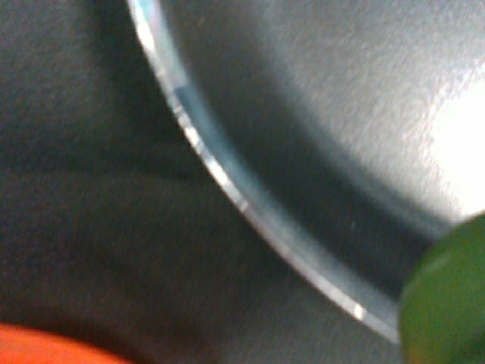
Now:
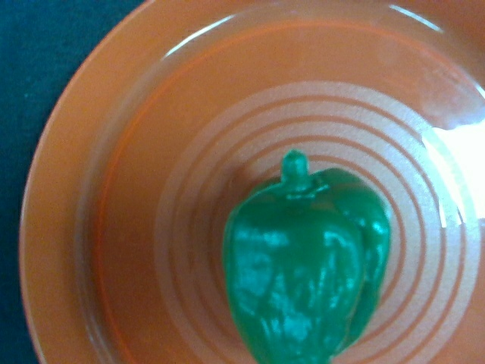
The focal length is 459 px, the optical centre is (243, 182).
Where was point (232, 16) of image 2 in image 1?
out of view
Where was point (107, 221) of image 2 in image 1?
out of view
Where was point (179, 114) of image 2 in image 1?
out of view
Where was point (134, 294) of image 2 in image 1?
out of view
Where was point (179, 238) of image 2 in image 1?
out of view
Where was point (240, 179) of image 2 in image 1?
out of view
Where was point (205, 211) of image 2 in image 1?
out of view
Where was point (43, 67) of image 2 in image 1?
out of view
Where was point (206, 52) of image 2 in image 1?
out of view
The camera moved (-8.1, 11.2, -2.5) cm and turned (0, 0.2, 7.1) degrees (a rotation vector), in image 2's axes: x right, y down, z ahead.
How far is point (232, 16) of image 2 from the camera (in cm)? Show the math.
Match in image 1: out of view, so can't triangulate
Depth by eye ≈ 15.1 cm
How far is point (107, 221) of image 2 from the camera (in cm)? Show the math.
Match in image 1: out of view, so can't triangulate
Depth by eye ≈ 15.7 cm
